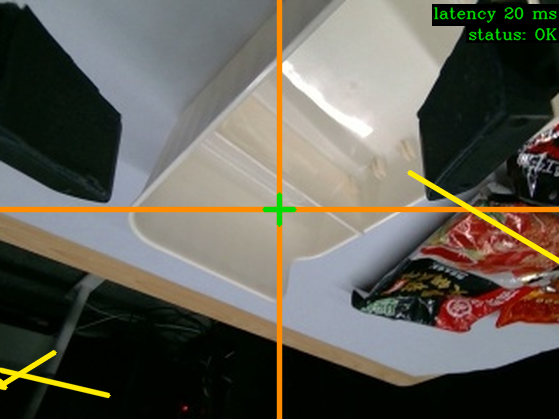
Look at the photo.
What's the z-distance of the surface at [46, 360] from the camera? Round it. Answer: Depth: 1.43 metres.
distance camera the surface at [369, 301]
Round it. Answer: It's 0.38 metres away.
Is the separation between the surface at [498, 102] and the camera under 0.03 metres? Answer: No.
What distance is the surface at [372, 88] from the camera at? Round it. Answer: Its depth is about 0.24 metres.
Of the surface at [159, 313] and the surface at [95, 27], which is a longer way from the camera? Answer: The surface at [159, 313], I'd say.
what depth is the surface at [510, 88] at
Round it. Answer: 0.06 metres or so.
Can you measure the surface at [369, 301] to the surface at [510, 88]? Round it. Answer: Close to 0.35 metres.
